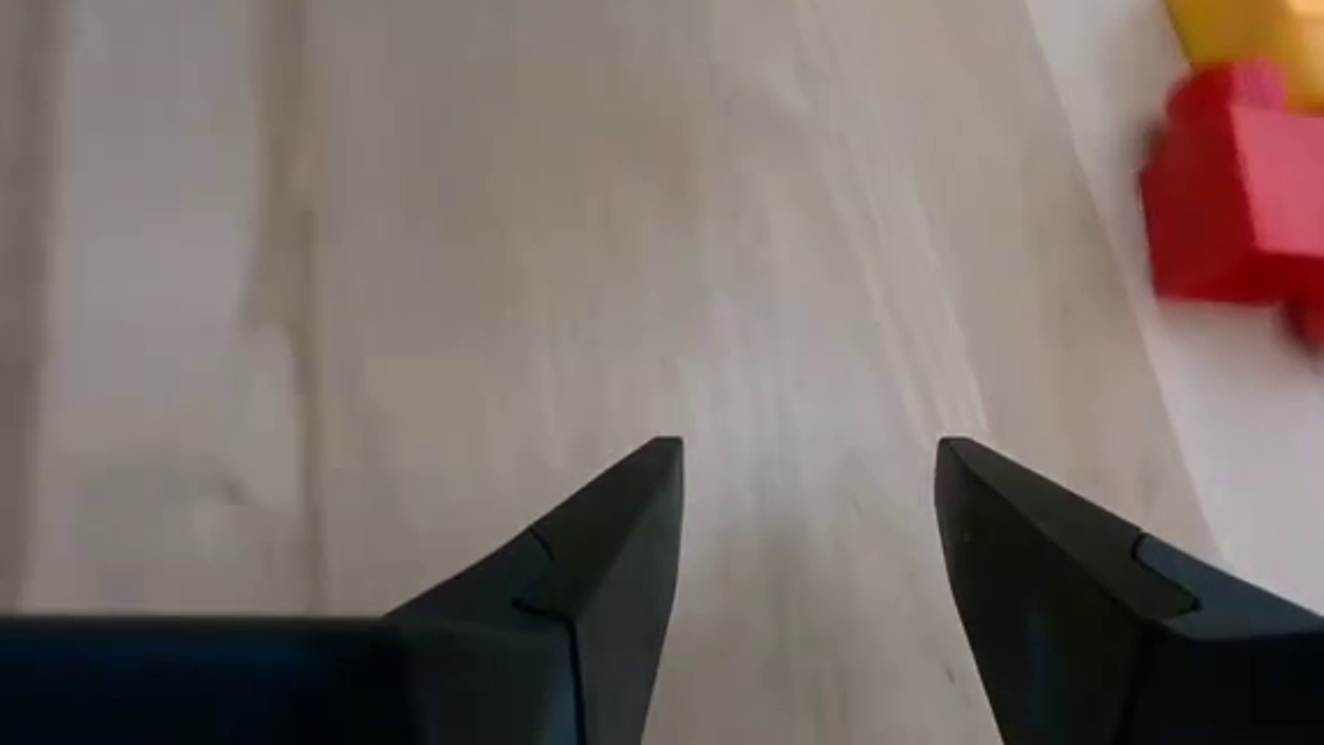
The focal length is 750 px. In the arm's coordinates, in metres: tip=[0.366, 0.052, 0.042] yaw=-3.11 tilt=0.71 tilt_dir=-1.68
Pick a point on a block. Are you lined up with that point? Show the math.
Block: pixel (1249, 187)
Going straight down, the gripper lands at: (761, 504)
Offset right in the image ≈ 0.106 m
Offset up in the image ≈ 0.068 m
Image right, in the arm's axes = (cos(yaw), sin(yaw)) = (cos(-3.11), sin(-3.11)) = (-1.000, -0.032)
Image up, in the arm's axes = (-sin(yaw), cos(yaw)) = (0.032, -1.000)
Move = offset right * image right + offset up * image up = 0.106 * (-1.000, -0.032) + 0.068 * (0.032, -1.000) = (-0.104, -0.071) m
Target = tip + move = (0.366, 0.052) + (-0.104, -0.071) = (0.262, -0.019) m
Distance to move = sqrt((-0.104)^2 + (-0.071)^2) = 0.126 m
Lined up (within 0.02 m)? 0.126 >= 0.02, so no
